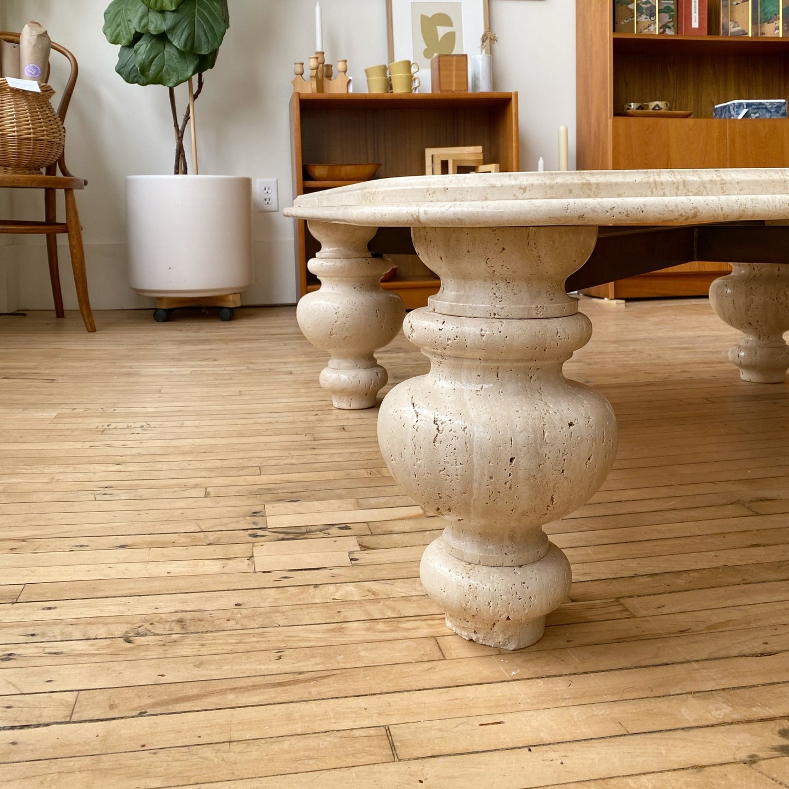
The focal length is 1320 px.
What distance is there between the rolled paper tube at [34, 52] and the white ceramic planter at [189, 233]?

My estimate is 0.74 metres.

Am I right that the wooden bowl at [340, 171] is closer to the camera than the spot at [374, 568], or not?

nope

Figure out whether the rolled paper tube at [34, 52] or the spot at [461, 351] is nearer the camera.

Pretty sure it's the spot at [461, 351].

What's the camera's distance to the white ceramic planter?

4.34 metres, roughly.

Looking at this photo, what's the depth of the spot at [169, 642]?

2.33 metres or so.

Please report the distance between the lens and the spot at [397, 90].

Around 4.54 metres.

